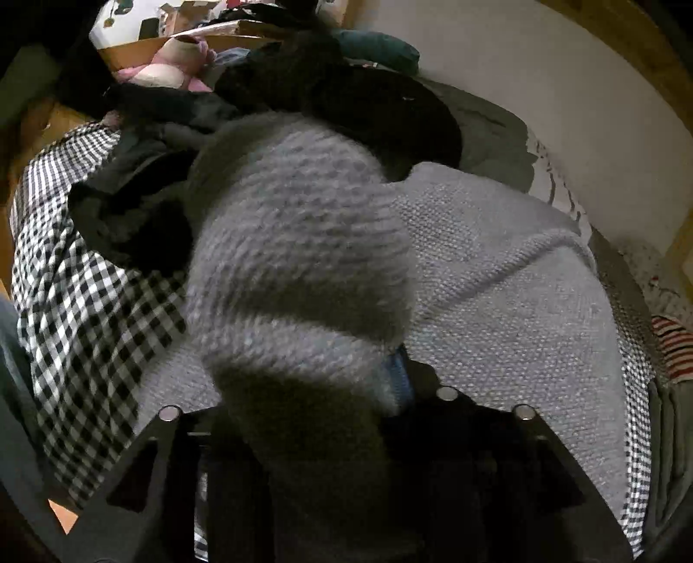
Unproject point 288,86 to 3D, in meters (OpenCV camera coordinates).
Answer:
(-0.096, -0.335, 0.365)

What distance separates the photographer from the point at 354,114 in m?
0.356

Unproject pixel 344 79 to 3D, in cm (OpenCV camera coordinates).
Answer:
(0.0, -36.3, 38.2)

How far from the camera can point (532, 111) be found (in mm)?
682

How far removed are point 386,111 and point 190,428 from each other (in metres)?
0.455

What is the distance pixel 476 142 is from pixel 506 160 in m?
0.060

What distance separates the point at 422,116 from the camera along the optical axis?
36.9 centimetres

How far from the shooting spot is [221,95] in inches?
15.42

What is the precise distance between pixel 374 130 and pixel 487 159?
0.189 metres

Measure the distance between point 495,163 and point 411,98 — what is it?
0.613 ft

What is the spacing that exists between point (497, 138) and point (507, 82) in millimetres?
653

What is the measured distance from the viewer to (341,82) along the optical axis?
0.377 meters

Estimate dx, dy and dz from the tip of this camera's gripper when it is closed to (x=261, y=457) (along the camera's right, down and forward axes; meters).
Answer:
(-0.024, 0.012, -0.070)

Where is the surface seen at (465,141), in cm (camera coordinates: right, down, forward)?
(20.4, -23.6, 37.4)

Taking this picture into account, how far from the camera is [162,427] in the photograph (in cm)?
6.2

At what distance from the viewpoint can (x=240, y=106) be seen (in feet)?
1.216

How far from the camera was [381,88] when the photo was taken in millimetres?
390

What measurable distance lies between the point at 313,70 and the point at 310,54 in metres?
0.066

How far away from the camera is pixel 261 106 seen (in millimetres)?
367
